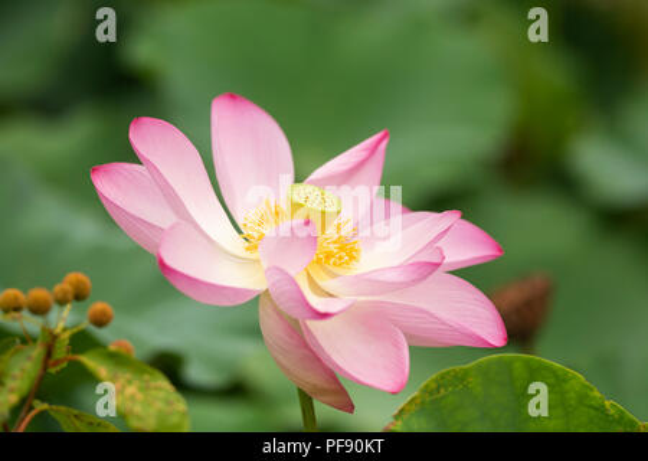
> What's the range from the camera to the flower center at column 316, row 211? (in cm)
57.9
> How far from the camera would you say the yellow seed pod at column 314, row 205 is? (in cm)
57.7
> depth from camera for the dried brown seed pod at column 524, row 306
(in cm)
78.2
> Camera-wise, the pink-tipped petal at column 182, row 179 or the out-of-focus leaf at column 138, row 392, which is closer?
out-of-focus leaf
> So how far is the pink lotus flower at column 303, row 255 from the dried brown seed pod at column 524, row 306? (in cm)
29.3
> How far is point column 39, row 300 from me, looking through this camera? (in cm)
50.8
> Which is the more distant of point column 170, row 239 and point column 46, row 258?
point column 46, row 258
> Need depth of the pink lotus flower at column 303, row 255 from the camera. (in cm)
53.0
